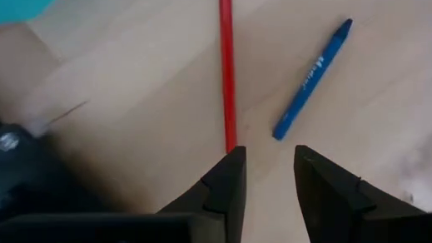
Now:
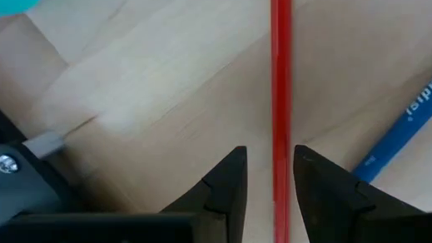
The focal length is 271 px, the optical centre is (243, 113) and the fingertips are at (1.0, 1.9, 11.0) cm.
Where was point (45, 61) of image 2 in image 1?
[39, 62]
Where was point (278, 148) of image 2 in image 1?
[229, 115]
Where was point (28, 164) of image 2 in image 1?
[27, 141]
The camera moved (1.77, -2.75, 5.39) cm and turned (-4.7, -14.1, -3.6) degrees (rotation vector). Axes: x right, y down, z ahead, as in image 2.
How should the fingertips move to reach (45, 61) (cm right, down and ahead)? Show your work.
Match in image 1: (39, 62)
Lens distortion: small
Without the rotation = (39, 62) rotated by (4.7, 14.1, 3.6) degrees = (130, 38)
Disparity in x = 130 − 45 = 85 px
Pixels from centre = 130 − 243 = -113 px
Depth = (focal length × move right − pixels from centre × move ahead) ÷ disparity = (271 × 1.77 − (-113) × 5.39) ÷ 85 = (479.67 − (-609.07)) ÷ 85 = 1088.74 ÷ 85 = 12.8 cm
Right of the camera ≈ -9.5 cm
Down from the camera ≈ -2.5 cm
From the fingertips = (right, down, depth) − fingertips = (-9.5, -2.5, 12.8) − (1.0, 1.9, 11.0) = (-10.5, -4.4, 1.8) cm
Between the fingers? no
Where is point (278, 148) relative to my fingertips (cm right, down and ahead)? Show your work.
Match in image 1: (229, 115)
Lens distortion: small
Without the rotation = (229, 115) rotated by (4.7, 14.1, 3.6) degrees = (297, 94)
Disparity in y = 94 − 148 = -54 px
Pixels from centre = 94 − 113 = -19 px
Depth = (focal length × move down − pixels from centre × move ahead) ÷ disparity = (271 × (-2.75) − (-19) × 5.39) ÷ (-54) = (-745.25 − (-102.41)) ÷ (-54) = -642.84 ÷ (-54) = 11.9 cm
Right of the camera = (x − centre x) × depth ÷ focal length = (278 − 243) × 11.9 ÷ 271 = 1.5 cm
Down from the camera = (y − centre y) × depth ÷ focal length = (148 − 113) × 11.9 ÷ 271 = 1.5 cm
From the fingertips = (right, down, depth) − fingertips = (1.5, 1.5, 11.9) − (1.0, 1.9, 11.0) = (0.5, -0.4, 0.9) cm
Between the fingers? maybe
